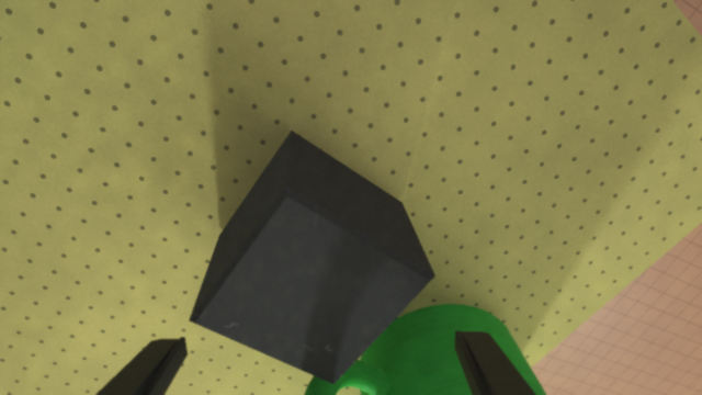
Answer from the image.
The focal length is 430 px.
Let me know the depth of the block at (312, 263). I need it in centimetres. Format: JSON
=> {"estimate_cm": 11.1}
farther from camera: the point at (508, 290) or the point at (360, 246)? Format: JSON
=> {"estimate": "point at (508, 290)"}
what is the distance from camera to the point at (690, 258) minus the distance to the point at (91, 139)
I need it in centimetres. Format: JSON
=> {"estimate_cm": 4.7}
Need depth of the point at (79, 223) from the camera. I need it in centimetres. Format: JSON
=> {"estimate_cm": 15.3}
What's the depth to the point at (245, 81)? I need it in centimetres. Format: JSON
=> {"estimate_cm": 13.7}
Camera-to-point at (25, 99) range? I need it in centimetres. Format: JSON
=> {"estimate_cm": 13.3}
